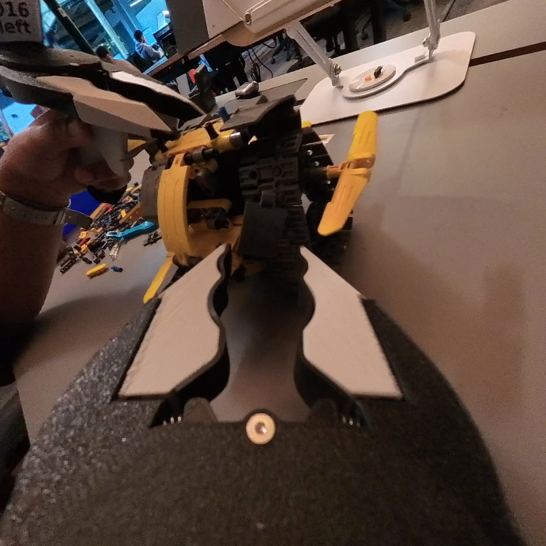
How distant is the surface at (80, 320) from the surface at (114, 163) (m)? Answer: Just about 0.234 m.
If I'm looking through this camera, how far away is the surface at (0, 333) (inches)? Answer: 12.6 in from the camera.
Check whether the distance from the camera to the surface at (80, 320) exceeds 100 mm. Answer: yes
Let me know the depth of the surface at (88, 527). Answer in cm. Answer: It's about 3.9 cm away.
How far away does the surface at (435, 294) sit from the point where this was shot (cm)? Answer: About 16.4 cm from the camera.
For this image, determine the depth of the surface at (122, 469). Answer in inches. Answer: Roughly 1.8 in.
